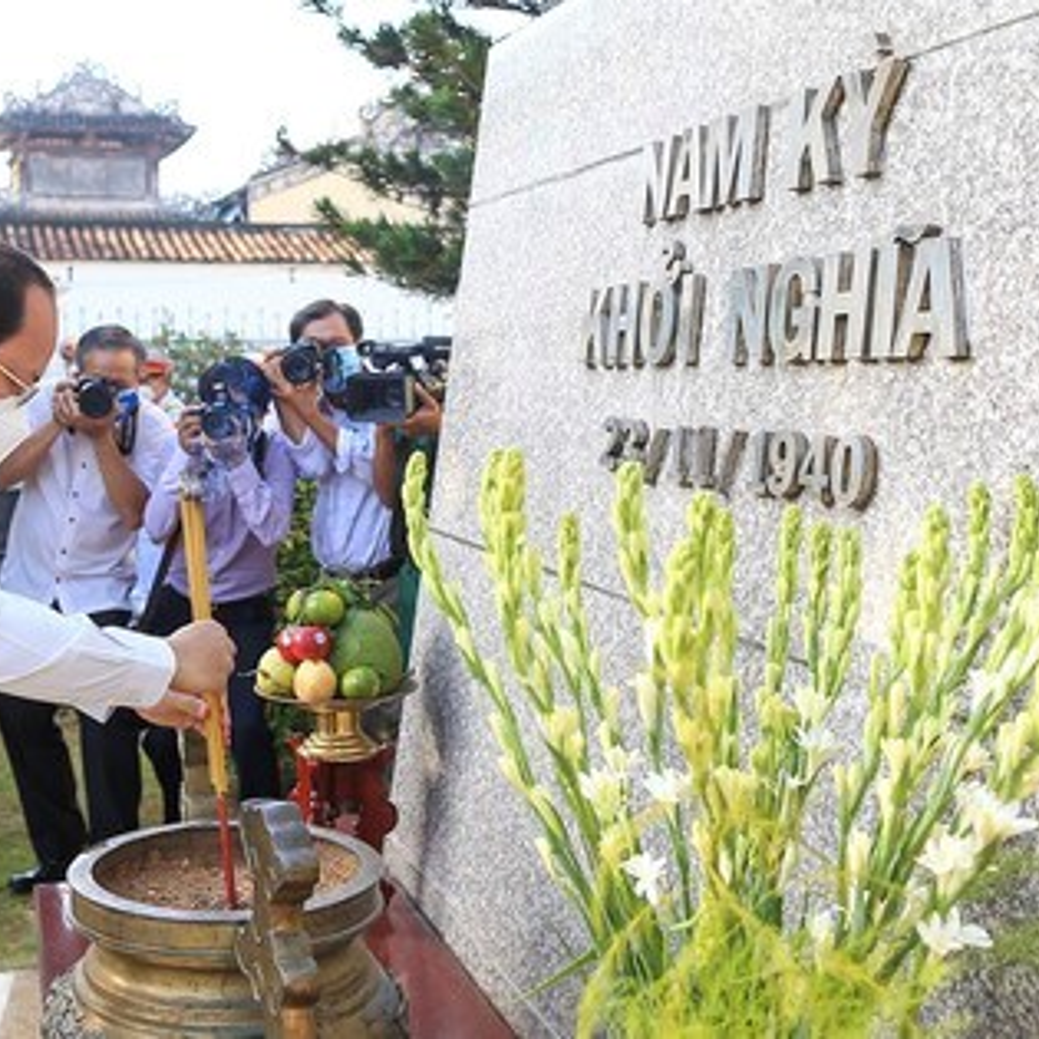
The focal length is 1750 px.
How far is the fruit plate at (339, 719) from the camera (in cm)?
365.6
